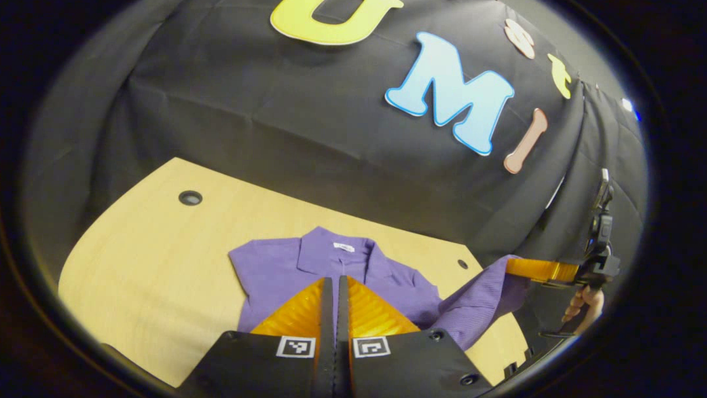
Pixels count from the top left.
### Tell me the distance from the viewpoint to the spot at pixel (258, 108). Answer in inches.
18.5 in

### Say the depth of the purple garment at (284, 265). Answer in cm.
38.3 cm

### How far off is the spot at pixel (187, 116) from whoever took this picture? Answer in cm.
43.8 cm

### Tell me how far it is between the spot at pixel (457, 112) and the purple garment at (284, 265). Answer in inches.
25.4 in

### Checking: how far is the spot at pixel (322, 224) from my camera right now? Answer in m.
0.566 m

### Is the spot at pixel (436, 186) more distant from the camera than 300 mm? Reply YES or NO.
YES

